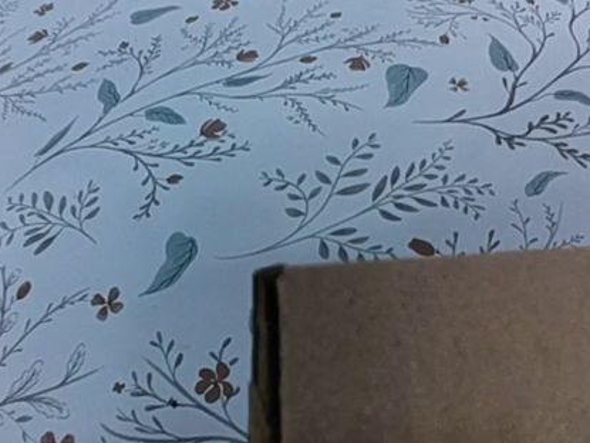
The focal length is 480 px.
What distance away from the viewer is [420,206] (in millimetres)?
176

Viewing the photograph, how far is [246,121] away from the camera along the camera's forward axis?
0.680 feet

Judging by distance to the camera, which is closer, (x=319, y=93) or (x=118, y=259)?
(x=118, y=259)

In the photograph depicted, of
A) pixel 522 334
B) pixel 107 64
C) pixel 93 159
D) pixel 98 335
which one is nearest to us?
pixel 522 334

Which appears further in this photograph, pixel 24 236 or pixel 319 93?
pixel 319 93

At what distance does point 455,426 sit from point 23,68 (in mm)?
296

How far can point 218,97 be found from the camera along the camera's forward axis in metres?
0.22

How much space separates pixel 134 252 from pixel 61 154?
7.3 cm

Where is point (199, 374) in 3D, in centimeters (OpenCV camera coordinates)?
(-3.0, 4.8, 14.5)

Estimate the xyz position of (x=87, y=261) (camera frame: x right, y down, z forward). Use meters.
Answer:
(-0.079, 0.015, 0.172)

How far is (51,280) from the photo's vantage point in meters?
0.17

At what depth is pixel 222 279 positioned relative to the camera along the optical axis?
165 millimetres

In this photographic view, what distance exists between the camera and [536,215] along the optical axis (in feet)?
0.56

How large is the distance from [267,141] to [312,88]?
0.04 metres

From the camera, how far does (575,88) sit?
8.25 inches

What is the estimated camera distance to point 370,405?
0.05 metres

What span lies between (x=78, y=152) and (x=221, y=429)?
0.14m

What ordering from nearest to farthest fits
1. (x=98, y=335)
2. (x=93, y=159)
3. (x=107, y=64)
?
1. (x=98, y=335)
2. (x=93, y=159)
3. (x=107, y=64)

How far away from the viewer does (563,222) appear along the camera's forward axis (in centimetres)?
16.7

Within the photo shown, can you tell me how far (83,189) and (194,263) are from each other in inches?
2.58

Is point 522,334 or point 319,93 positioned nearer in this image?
point 522,334

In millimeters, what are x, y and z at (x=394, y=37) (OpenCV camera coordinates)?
(52, -96, 237)
